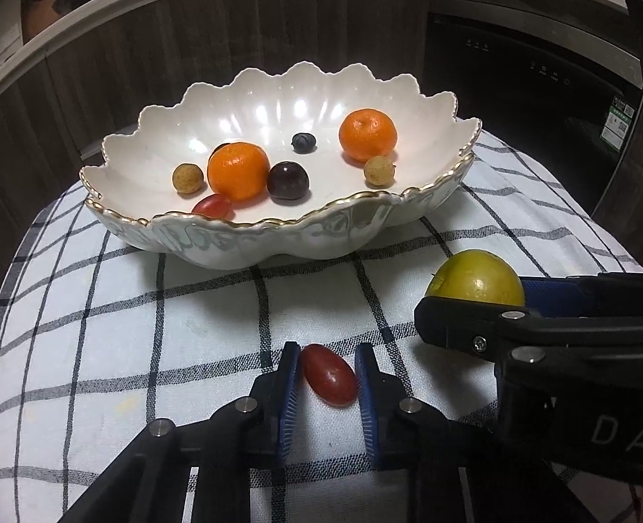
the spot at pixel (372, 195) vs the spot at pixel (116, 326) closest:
The spot at pixel (372, 195).
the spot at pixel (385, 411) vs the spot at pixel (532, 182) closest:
The spot at pixel (385, 411).
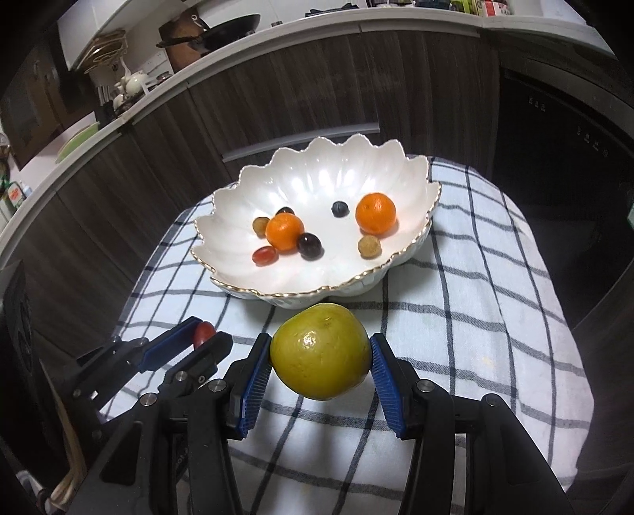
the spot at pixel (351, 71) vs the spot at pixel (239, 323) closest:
The spot at pixel (239, 323).
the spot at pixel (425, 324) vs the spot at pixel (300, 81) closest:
The spot at pixel (425, 324).
